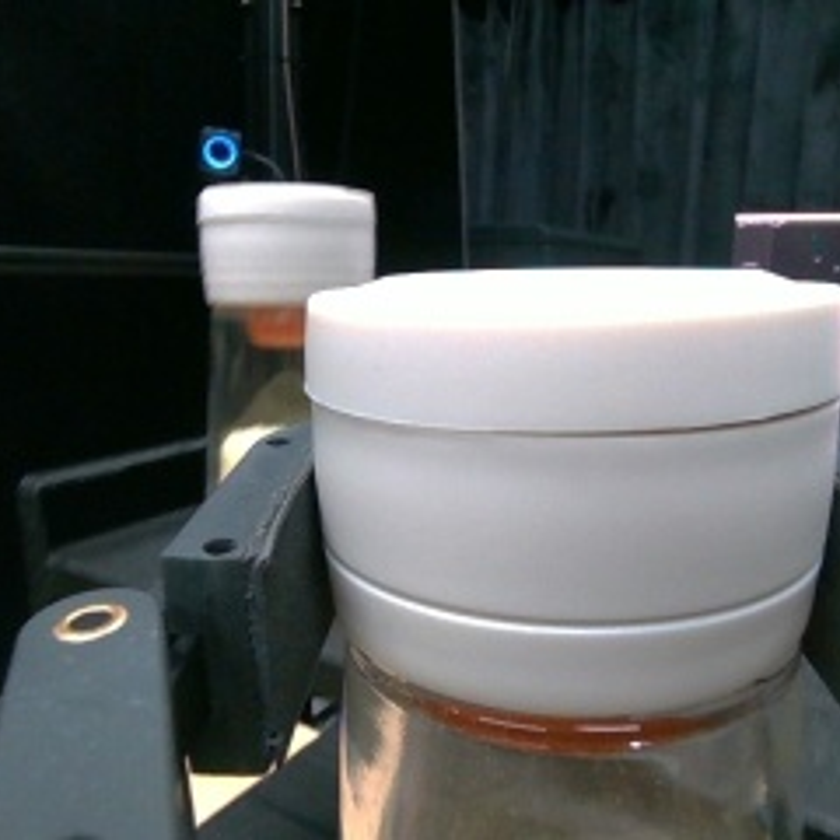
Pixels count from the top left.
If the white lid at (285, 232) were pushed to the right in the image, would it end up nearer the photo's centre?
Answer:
yes
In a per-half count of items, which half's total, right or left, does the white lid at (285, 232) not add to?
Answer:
right
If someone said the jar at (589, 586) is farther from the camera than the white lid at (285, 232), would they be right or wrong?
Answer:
wrong
